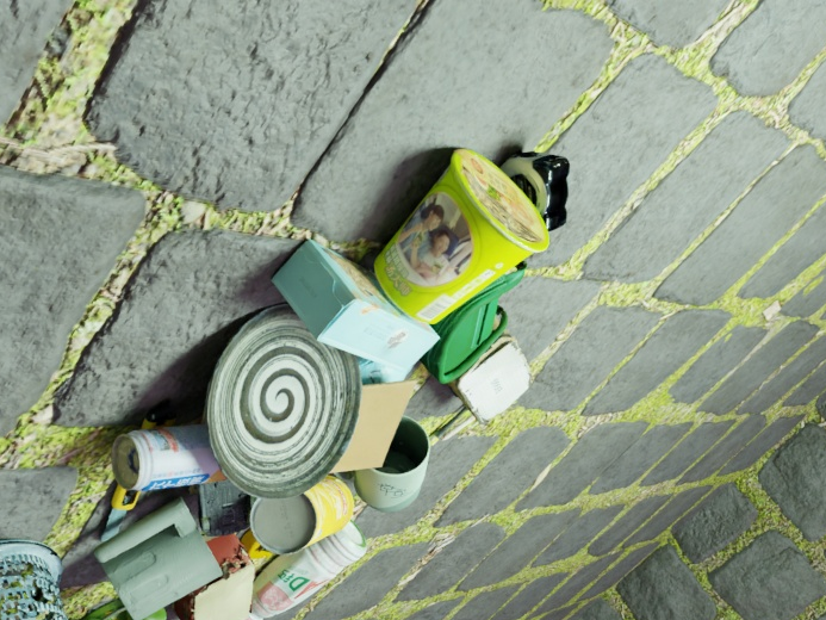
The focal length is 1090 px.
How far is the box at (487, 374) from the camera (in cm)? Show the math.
Opposite edges: (466, 408), (523, 353)
Actual span parallel to the image plane ≈ 9.0 cm
Apparent span = √((523 − 466)² + (408 − 353)²) = 79 px
Depth = focal length × actual span / apparent span = 1090 × 9.0 / 79 = 124.2 cm
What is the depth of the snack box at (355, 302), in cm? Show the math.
Opposite edges: (286, 260), (416, 366)
Actual span parallel to the image plane ≈ 14.7 cm
Apparent span = √((416 − 286)² + (366 − 260)²) = 168 px
Depth = focal length × actual span / apparent span = 1090 × 14.7 / 168 = 95.4 cm
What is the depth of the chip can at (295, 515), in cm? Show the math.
Opposite edges: (247, 534), (355, 503)
Actual span parallel to the image plane ≈ 12.0 cm
Apparent span = √((355 − 247)² + (534 − 503)²) = 112 px
Depth = focal length × actual span / apparent span = 1090 × 12.0 / 112 = 116.8 cm
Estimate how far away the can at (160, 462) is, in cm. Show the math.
Opposite edges: (111, 464), (213, 451)
Actual span parallel to the image plane ≈ 9.2 cm
Apparent span = √((213 − 111)² + (464 − 451)²) = 103 px
Depth = focal length × actual span / apparent span = 1090 × 9.2 / 103 = 97.4 cm
